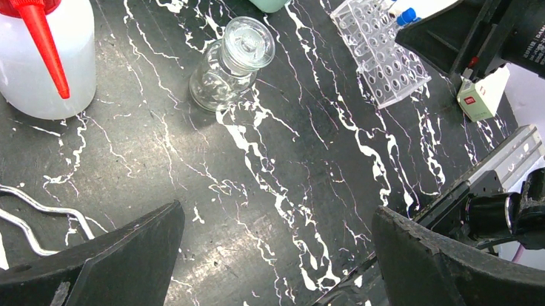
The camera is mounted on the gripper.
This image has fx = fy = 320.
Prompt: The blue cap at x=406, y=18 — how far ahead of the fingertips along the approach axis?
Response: about 23.4 centimetres

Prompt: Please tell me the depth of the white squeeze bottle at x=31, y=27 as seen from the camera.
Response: about 11.7 centimetres

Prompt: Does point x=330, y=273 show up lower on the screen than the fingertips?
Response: yes

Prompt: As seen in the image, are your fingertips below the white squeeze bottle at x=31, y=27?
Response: yes

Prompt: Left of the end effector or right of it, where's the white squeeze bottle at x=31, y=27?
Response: left

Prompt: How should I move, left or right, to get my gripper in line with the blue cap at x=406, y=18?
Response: right

